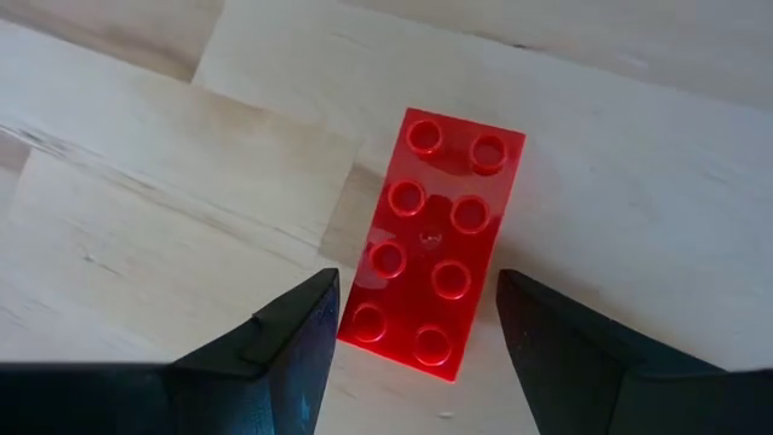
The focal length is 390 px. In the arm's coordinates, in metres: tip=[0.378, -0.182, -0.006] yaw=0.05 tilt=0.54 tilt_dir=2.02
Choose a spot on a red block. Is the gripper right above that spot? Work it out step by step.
Red block: pixel (417, 288)
Where the gripper would land: (425, 289)
Gap right in the picture ≈ 0.001 m
Gap up in the picture ≈ 0.001 m
Picture right, in the arm's axes = (cos(yaw), sin(yaw)) = (cos(0.05), sin(0.05)) = (0.999, 0.050)
Picture up, in the arm's axes = (-sin(yaw), cos(yaw)) = (-0.050, 0.999)
Move = gap right × picture right + gap up × picture up = 0.001 × (0.999, 0.050) + 0.001 × (-0.050, 0.999) = (0.001, 0.001) m
New position = tip + move = (0.378, -0.182) + (0.001, 0.001) = (0.379, -0.181) m
Distance to move = √(0.001² + 0.001²) = 0.001 m
Lined up (within 0.02 m)? 0.001 < 0.02, so yes
